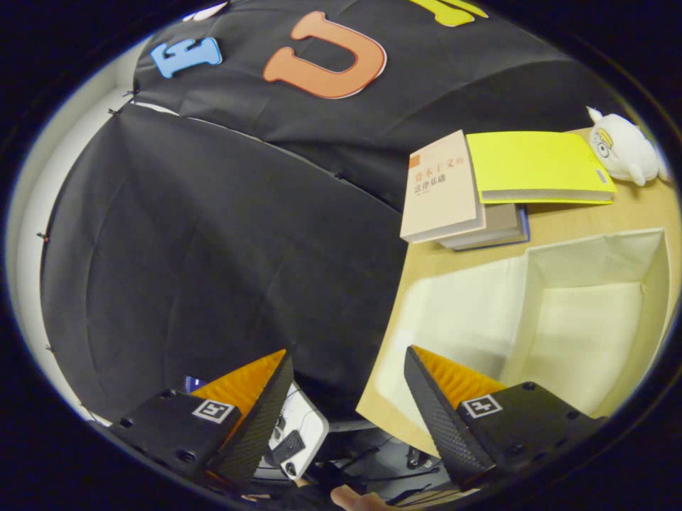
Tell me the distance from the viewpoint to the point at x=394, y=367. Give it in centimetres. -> Around 43.0cm.
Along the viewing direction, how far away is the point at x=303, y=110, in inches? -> 19.1in or so.
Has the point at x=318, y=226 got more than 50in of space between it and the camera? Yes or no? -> No
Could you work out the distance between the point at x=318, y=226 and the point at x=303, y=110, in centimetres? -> My estimate is 42.9cm.
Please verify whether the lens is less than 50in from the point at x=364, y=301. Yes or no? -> Yes
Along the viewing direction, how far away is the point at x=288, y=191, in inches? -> That's 27.6in.
